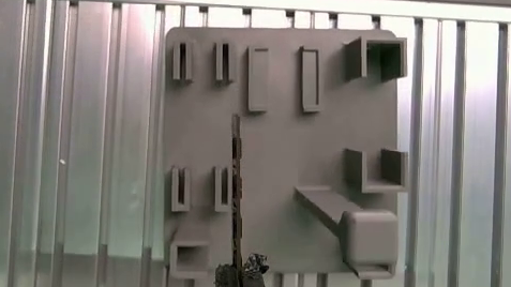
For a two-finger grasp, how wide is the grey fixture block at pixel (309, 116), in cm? 20.0
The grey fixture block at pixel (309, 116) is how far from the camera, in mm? 376
